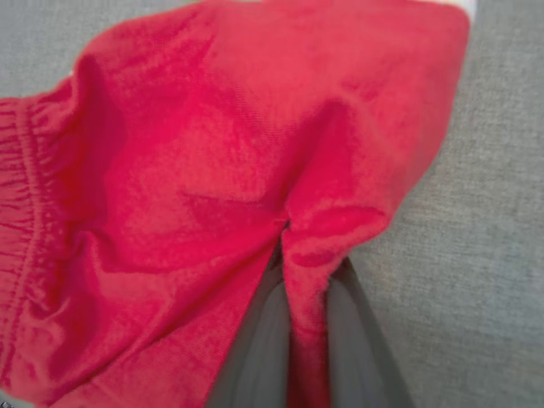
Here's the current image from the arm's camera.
- what depth is the spot at 440,204 at
- It's 3.5 inches away.
- What's the camera depth reading for the spot at 503,190?
- 3.3 inches.
- depth from camera for the spot at 543,64
- Depth: 3.2 inches.
- Tell me the distance between the camera and the spot at 539,368.
- It's 3.0 inches away.
- For the spot at 58,50 and the spot at 388,249, which is farther from the camera?
- the spot at 58,50
- What's the depth to the spot at 483,144?
- The camera is 3.4 inches from the spot at 483,144.
